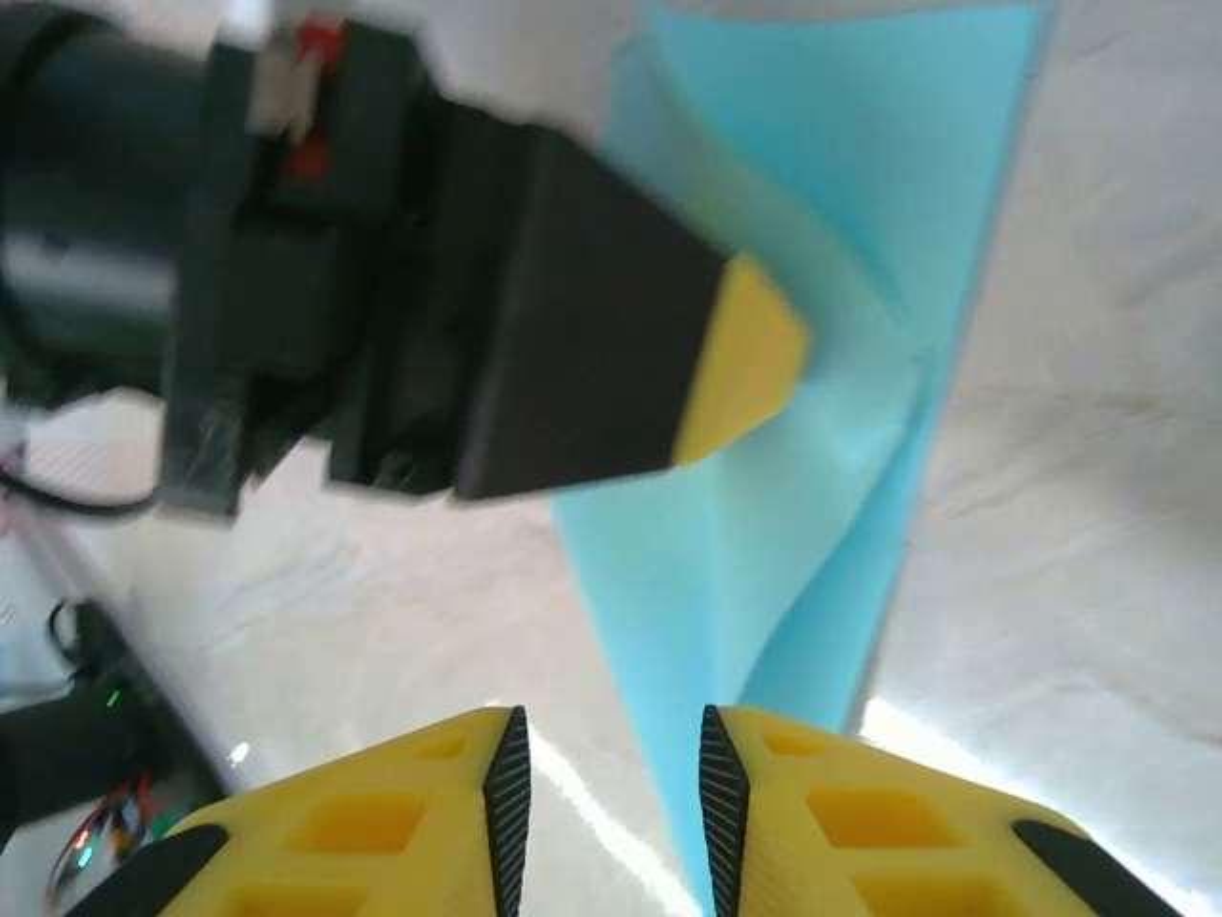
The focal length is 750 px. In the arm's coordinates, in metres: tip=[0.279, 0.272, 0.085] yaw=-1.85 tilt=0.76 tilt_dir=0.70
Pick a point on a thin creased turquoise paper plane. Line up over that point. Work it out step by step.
Thin creased turquoise paper plane: pixel (837, 151)
Where the gripper would land: (848, 610)
Gap right in the image ≈ -0.001 m
Gap up in the image ≈ 0.092 m
Image right, in the arm's axes = (cos(yaw), sin(yaw)) = (cos(-1.85), sin(-1.85)) = (-0.276, -0.961)
Image up, in the arm's axes = (-sin(yaw), cos(yaw)) = (0.961, -0.276)
Move = gap right * image right + gap up * image up = -0.001 * (-0.276, -0.961) + 0.092 * (0.961, -0.276) = (0.089, -0.024) m
New position = tip + move = (0.279, 0.272) + (0.089, -0.024) = (0.368, 0.248) m
Distance to move = sqrt(0.089^2 + (-0.024)^2) = 0.092 m
Lined up before moving (within 0.02 m)? 0.092 >= 0.02, so no
